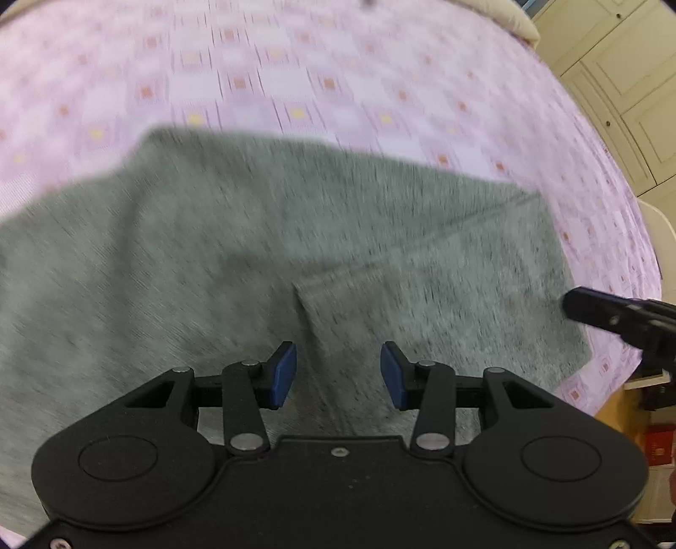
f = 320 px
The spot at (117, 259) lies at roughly 161 mm from the camera.
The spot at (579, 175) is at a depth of 463 mm.
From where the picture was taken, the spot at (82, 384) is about 133 mm away.
